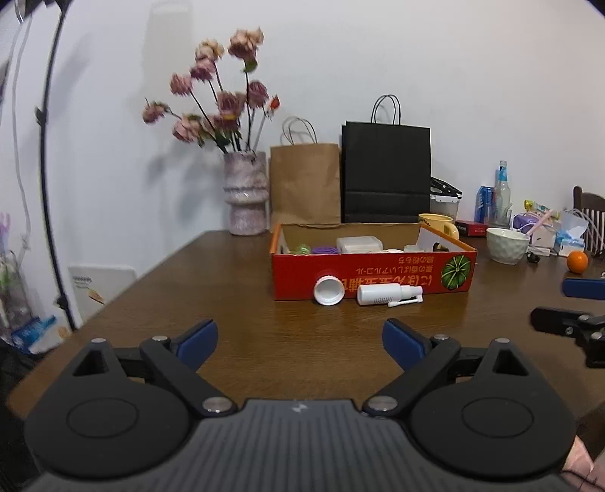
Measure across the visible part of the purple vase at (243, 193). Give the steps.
Physical size ≈ 12.3 cm
Edge pixels: (225, 193), (268, 193)
Size in the image = 268 − 225 = 43 px
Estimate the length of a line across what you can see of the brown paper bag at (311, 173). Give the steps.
Physical size ≈ 20.8 cm
Edge pixels: (269, 175), (339, 173)
Size in the image = √((339 − 269)² + (175 − 173)²) = 70 px
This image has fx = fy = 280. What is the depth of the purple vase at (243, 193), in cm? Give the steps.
Distance = focal length × physical size ÷ size in the image = 280 × 12.3 ÷ 43 = 80.1 cm
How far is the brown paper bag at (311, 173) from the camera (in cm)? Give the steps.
Distance = focal length × physical size ÷ size in the image = 280 × 20.8 ÷ 70 = 83.2 cm
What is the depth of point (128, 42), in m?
0.706
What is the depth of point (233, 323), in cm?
34.4
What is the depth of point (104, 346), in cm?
7.8
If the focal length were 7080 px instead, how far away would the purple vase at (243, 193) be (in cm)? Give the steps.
Distance = focal length × physical size ÷ size in the image = 7080 × 12.3 ÷ 43 = 2025.2 cm
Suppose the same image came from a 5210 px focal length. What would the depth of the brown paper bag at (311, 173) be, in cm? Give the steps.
Distance = focal length × physical size ÷ size in the image = 5210 × 20.8 ÷ 70 = 1548.1 cm
